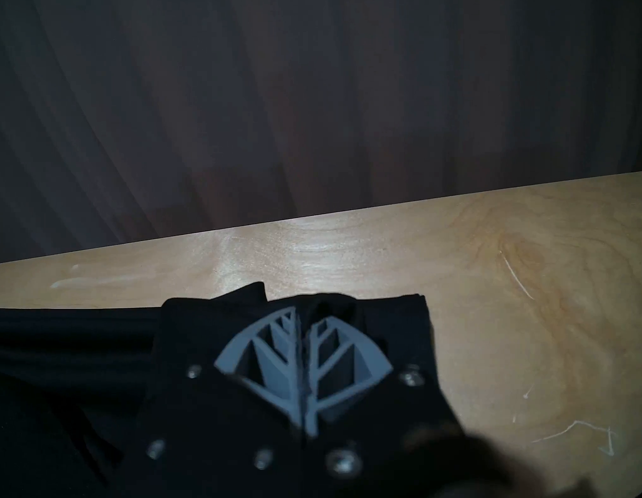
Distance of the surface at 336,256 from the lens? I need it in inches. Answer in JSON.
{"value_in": 8.4}

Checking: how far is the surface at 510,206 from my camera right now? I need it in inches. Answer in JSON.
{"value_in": 8.5}

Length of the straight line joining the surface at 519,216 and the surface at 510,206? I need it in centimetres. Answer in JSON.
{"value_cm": 1.1}

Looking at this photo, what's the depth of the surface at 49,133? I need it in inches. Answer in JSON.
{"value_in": 28.1}

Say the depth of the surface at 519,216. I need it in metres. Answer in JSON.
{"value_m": 0.208}

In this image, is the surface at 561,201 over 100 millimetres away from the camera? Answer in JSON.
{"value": true}

